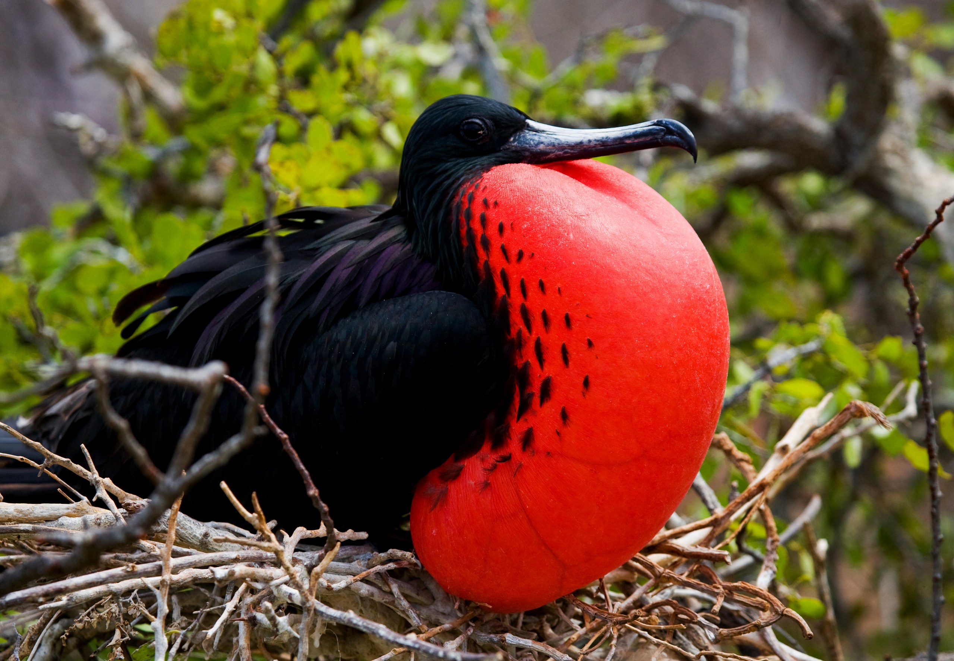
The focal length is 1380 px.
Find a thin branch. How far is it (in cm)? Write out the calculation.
Location: (298, 467)
Edge pixels: (227, 376), (336, 542)
Span in the image = √((336 - 227)² + (542 - 376)²) = 199 px
Physical span ≈ 10.5 cm
Depth = focal length · physical span / span in the image = 1380 · 10.5 / 199 = 72.8 cm
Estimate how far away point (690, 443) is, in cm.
81.2
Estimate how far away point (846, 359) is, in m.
1.05
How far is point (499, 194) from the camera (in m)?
0.85
